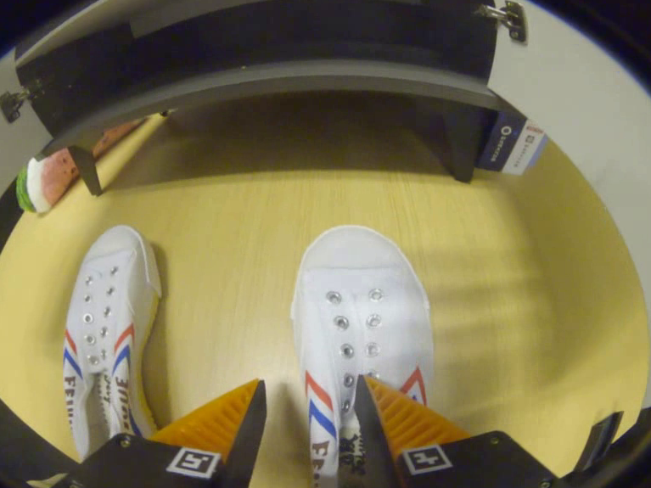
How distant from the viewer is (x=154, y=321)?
167 millimetres

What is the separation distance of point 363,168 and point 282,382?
8.48 inches

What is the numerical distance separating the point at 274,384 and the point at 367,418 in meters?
0.072

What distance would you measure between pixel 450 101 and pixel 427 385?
238 mm

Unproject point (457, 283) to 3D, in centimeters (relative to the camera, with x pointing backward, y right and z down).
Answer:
(-17.9, 9.6, 2.9)

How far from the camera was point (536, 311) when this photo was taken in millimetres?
162

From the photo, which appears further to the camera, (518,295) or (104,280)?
(518,295)

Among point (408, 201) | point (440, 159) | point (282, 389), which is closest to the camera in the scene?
point (282, 389)

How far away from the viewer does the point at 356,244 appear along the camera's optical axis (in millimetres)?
169

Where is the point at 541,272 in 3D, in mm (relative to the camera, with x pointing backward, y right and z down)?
(-181, 189, 21)

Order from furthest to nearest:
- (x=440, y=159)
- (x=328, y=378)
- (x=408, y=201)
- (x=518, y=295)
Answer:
(x=440, y=159) > (x=408, y=201) > (x=518, y=295) > (x=328, y=378)

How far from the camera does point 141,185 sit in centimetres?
25.7

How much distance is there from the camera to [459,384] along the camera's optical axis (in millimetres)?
137

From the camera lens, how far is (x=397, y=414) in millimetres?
89

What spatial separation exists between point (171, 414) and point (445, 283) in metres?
0.219

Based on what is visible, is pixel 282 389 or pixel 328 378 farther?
pixel 282 389

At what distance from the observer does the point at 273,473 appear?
0.108 metres

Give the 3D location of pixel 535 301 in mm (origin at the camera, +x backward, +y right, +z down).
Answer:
(-167, 170, 45)

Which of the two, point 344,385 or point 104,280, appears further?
point 104,280

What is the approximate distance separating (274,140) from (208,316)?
224 millimetres

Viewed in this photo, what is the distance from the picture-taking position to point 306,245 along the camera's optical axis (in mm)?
200

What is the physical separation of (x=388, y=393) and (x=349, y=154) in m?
0.241

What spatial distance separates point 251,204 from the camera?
22.6 centimetres
